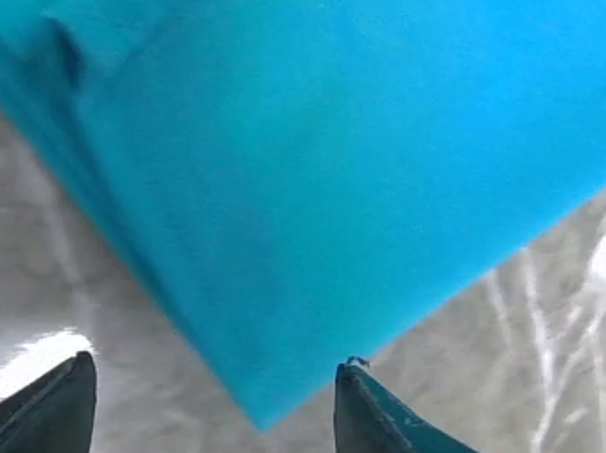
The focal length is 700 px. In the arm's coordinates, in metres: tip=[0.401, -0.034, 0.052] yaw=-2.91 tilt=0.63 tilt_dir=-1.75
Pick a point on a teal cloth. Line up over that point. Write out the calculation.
Teal cloth: pixel (318, 85)
Spot straight below the gripper: (179, 319)
Error right in the picture ≈ 0.035 m
Error up in the picture ≈ 0.060 m
Picture right, in the arm's axes = (cos(yaw), sin(yaw)) = (cos(-2.91), sin(-2.91)) = (-0.973, -0.230)
Picture up, in the arm's axes = (-sin(yaw), cos(yaw)) = (0.230, -0.973)
Move = error right × picture right + error up × picture up = 0.035 × (-0.973, -0.230) + 0.060 × (0.230, -0.973) = (-0.020, -0.066) m
Target = tip + move = (0.401, -0.034) + (-0.020, -0.066) = (0.381, -0.100) m
Distance to move = √((-0.020)² + (-0.066)²) = 0.069 m
Lined up before the move (within 0.02 m)? 0.069 ≥ 0.02, so no
